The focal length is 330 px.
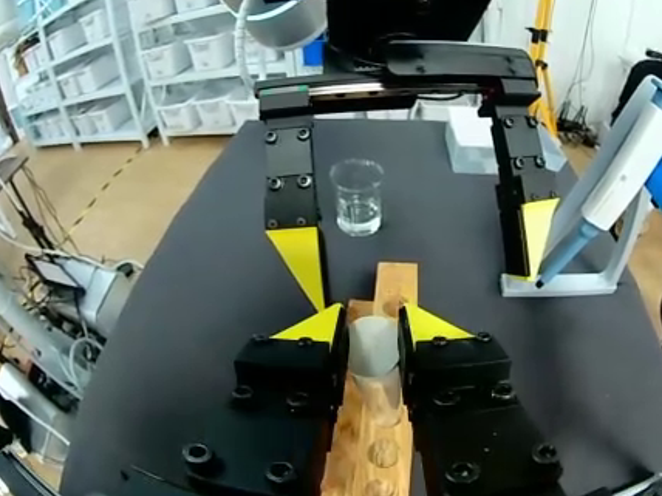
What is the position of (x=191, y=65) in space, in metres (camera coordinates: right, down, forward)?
(-1.039, -1.218, 1.891)

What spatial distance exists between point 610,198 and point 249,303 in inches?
14.56

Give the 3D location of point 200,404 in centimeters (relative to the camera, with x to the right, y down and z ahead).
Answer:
(-13.9, 16.6, 29.4)

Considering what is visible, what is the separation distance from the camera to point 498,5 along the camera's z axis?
1175mm

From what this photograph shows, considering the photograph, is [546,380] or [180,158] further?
[180,158]

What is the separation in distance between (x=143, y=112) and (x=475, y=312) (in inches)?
108.19

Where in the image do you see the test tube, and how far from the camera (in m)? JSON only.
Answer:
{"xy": [370, 363], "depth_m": 0.091}

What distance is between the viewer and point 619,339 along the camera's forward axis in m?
0.261

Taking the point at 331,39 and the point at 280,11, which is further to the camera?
the point at 280,11

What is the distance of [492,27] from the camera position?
1517mm

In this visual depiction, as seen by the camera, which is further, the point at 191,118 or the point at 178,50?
the point at 191,118

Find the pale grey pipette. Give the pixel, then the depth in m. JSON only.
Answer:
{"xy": [621, 176], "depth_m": 0.151}

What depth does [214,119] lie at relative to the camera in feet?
6.486

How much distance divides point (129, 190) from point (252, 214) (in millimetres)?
1919

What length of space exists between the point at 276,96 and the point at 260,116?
0.036 ft

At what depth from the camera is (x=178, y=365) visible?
0.324 metres

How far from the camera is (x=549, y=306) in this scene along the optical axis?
316 mm

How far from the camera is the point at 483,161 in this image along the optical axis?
1.548 feet

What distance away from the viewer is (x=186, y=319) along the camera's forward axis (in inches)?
14.39
